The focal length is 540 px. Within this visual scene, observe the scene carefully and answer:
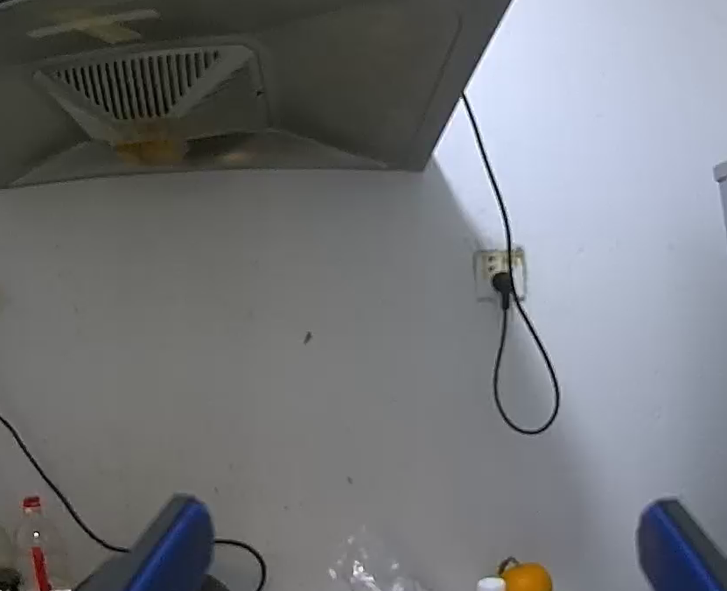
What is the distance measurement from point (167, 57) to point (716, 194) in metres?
1.094

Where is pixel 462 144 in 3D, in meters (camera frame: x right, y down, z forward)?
(0.178, -0.282, 0.959)

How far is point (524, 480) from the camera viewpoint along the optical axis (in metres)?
0.869

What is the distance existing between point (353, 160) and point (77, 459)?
2.349ft

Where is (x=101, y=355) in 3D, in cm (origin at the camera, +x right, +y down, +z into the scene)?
(-46.0, 9.4, 85.7)

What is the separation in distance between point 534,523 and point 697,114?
97.6 cm

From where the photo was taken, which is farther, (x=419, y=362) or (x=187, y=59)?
(x=419, y=362)

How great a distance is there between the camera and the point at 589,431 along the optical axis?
89.0 centimetres

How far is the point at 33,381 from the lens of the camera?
2.756 ft

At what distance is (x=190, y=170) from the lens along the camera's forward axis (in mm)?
918

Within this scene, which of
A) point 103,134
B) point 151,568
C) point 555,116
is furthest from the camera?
point 555,116

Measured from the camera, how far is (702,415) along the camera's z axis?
0.908m

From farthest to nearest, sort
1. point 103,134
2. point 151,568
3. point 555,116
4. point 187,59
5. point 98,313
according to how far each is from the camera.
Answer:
point 555,116, point 98,313, point 103,134, point 187,59, point 151,568

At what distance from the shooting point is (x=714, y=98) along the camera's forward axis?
103.3 cm

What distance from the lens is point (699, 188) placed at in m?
0.987

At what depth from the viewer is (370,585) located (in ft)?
1.833

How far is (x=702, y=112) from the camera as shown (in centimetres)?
102.2

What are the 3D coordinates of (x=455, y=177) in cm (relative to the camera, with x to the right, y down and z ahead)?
(16.2, -21.6, 94.8)

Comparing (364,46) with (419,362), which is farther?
(419,362)

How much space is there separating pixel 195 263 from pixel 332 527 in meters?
0.502

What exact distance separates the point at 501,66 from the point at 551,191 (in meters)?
0.282

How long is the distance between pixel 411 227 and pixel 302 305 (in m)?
0.231

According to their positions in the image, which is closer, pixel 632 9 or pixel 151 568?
pixel 151 568
